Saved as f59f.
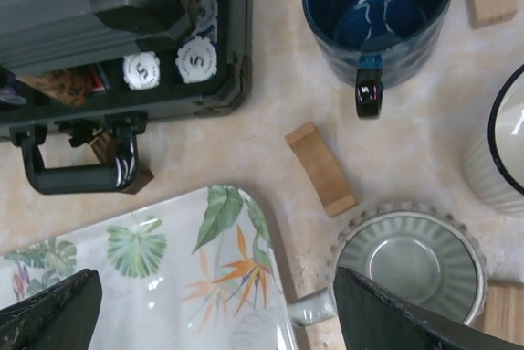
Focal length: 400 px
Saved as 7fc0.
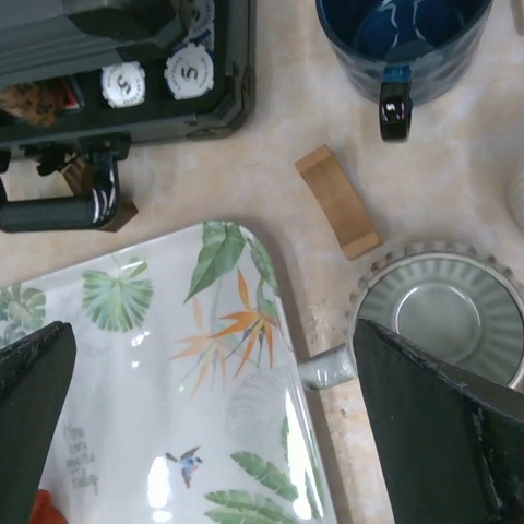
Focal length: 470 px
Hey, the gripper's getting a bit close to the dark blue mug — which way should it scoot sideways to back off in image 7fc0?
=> Left
